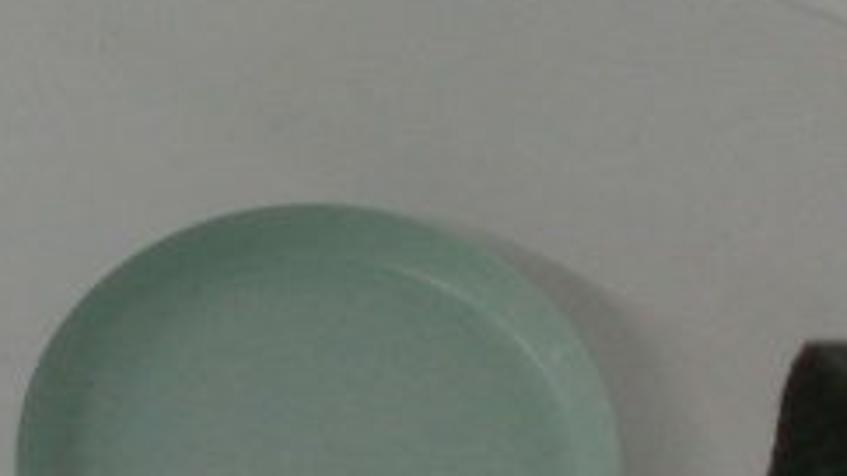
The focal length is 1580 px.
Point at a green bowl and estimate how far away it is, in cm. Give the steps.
Position in the image: (320, 449)
Edges: (19, 439), (617, 439)
Size in pixels = 617 − 19 = 598 px
Physical size ≈ 18.9 cm
Depth = focal length × physical size / size in pixels = 1580 × 18.9 / 598 = 49.9 cm
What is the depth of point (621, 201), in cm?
58.5
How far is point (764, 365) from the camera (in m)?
0.535
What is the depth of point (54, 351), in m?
0.519
